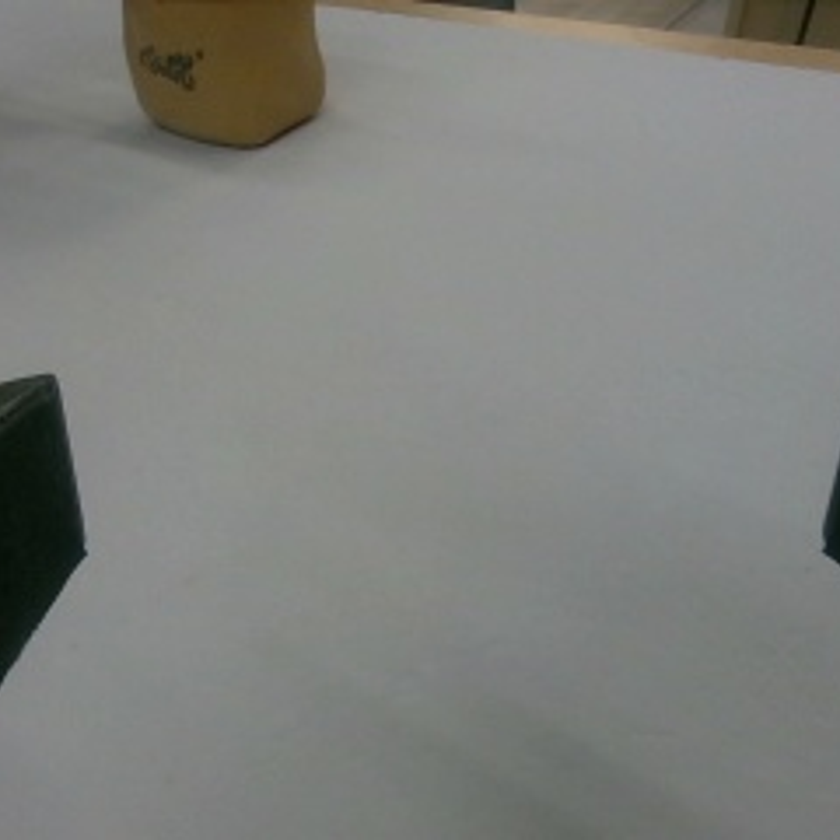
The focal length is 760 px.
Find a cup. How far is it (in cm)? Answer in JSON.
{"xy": [222, 68], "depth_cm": 29.9}
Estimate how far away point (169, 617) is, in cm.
15.6
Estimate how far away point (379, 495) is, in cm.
17.6
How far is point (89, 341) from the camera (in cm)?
22.8
